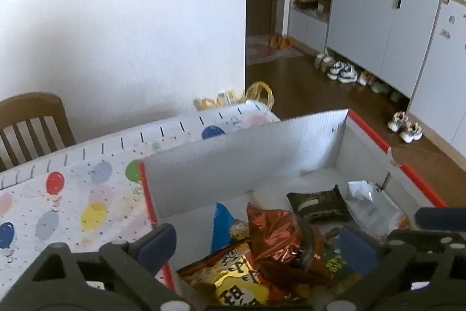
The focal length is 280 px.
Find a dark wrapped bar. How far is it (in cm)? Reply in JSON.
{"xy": [318, 204], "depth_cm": 34.6}
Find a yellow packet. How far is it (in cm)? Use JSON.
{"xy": [236, 289], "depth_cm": 22.7}
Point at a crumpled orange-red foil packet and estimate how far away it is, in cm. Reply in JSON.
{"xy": [280, 235], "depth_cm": 23.9}
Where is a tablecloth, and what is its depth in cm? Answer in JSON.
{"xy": [57, 202], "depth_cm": 34.9}
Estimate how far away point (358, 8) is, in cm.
182.9
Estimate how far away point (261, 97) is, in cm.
127.9
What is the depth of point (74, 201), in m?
0.355
